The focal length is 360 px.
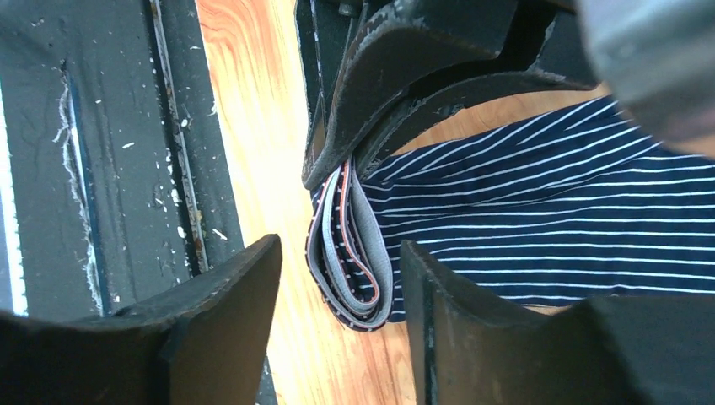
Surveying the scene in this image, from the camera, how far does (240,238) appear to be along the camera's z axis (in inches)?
9.50

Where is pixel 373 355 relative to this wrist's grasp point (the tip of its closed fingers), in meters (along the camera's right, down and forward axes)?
(0.017, 0.068, 0.050)

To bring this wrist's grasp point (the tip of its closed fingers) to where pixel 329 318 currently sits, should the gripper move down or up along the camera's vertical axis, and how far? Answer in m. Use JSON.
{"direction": "down", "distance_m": 0.049}

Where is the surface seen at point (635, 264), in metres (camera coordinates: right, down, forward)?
(0.143, 0.033, 0.182)

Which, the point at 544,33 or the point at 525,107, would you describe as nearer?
the point at 544,33

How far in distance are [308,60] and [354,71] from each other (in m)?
0.066

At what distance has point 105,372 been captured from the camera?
5.1cm

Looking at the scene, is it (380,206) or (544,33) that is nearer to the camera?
(544,33)

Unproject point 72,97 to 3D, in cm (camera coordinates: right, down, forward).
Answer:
(-19.5, -7.1, 24.8)

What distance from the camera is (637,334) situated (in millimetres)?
32

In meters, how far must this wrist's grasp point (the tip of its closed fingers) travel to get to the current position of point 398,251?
0.059

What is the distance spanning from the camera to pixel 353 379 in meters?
0.200

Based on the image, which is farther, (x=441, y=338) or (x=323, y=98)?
(x=323, y=98)

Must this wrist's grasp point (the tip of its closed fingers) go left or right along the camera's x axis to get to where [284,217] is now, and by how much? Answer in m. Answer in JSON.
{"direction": "left", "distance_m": 0.035}

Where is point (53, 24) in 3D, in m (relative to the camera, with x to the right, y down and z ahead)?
(-0.215, -0.126, 0.256)

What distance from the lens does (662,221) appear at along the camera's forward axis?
183 millimetres

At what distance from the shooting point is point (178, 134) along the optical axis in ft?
0.830

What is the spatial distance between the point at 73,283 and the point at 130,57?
15.5 cm

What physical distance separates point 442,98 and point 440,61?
0.027m

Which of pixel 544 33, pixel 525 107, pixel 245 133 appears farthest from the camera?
pixel 245 133

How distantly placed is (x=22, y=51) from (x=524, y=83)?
33.6cm

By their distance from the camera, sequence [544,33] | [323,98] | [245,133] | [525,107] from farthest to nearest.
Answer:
[245,133] → [525,107] → [323,98] → [544,33]

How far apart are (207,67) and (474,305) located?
0.226 metres

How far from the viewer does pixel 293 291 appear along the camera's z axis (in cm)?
21.1

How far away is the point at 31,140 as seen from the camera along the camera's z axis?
0.248 meters

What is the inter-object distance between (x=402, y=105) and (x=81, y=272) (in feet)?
0.782

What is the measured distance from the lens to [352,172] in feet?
0.468
